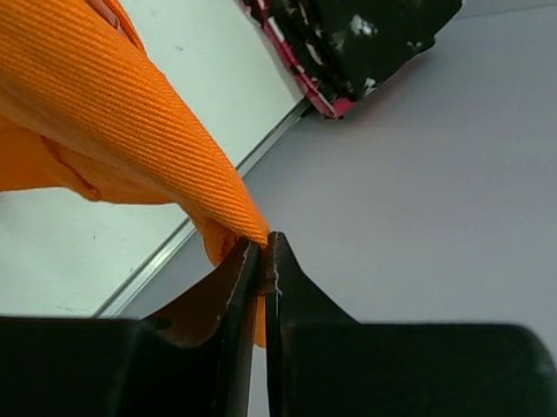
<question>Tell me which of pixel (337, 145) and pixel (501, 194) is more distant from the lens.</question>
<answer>Pixel (337, 145)</answer>
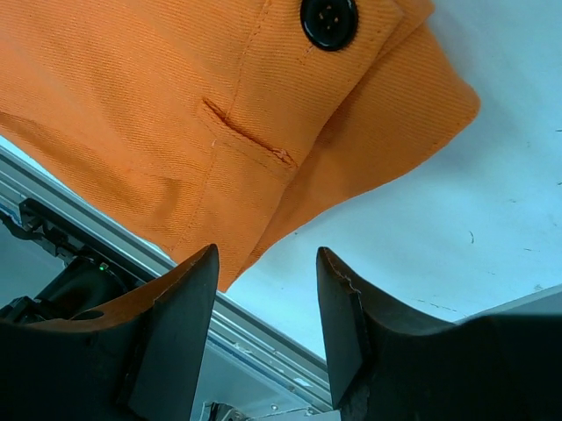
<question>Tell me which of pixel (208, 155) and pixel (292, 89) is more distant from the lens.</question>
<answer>Pixel (208, 155)</answer>
